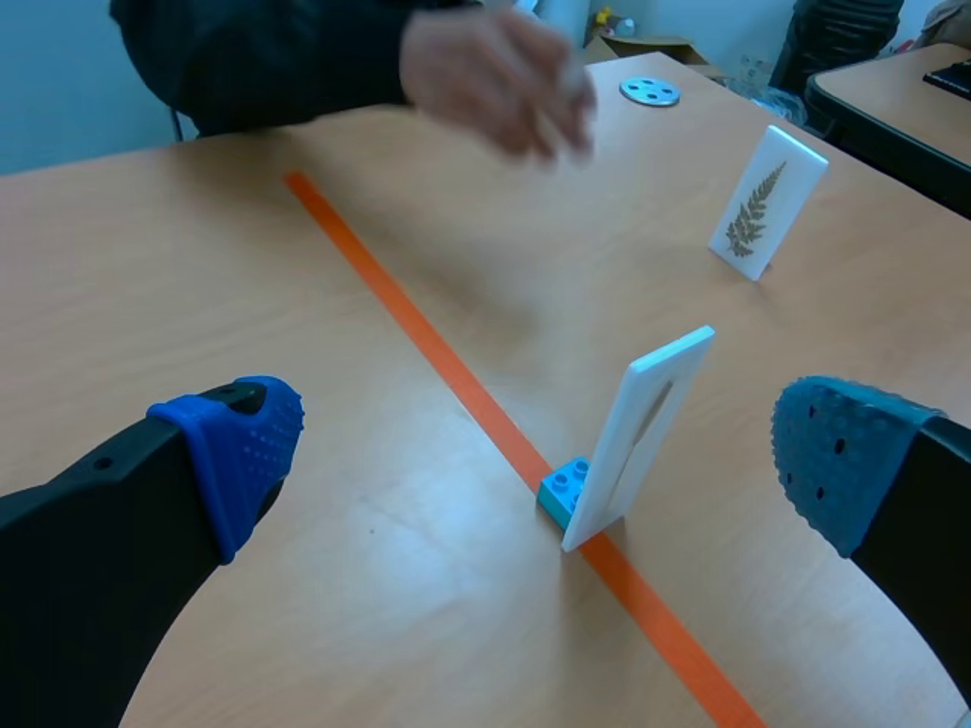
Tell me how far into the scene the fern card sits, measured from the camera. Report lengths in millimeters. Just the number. 479
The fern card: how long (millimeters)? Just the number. 109
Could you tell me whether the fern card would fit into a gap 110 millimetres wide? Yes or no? Yes
